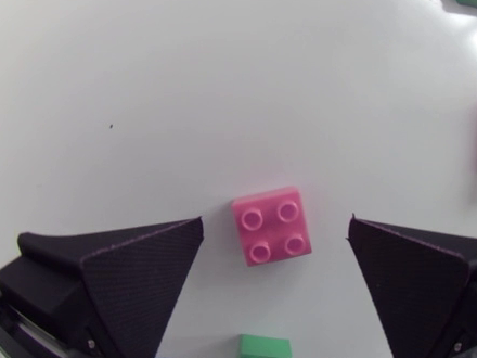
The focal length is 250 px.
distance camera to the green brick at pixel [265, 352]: 4.4 in
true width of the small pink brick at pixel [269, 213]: 1.2 in
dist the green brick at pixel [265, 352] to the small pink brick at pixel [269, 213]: 3.5 in
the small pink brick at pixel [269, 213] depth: 4.2 in
